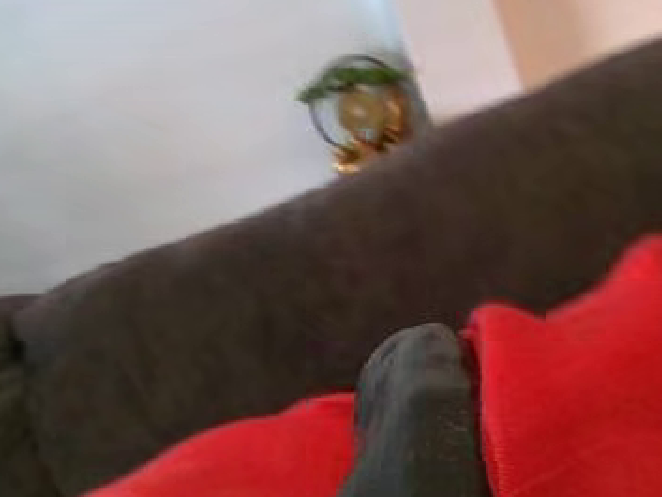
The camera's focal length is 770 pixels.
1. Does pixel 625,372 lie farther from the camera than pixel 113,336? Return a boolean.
false
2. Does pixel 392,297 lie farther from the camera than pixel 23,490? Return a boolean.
false
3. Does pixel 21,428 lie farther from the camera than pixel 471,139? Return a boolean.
true
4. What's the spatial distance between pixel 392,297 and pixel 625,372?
495mm
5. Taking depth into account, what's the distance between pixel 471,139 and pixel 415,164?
46mm
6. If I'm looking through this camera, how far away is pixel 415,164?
577mm
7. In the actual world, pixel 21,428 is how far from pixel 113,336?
125mm
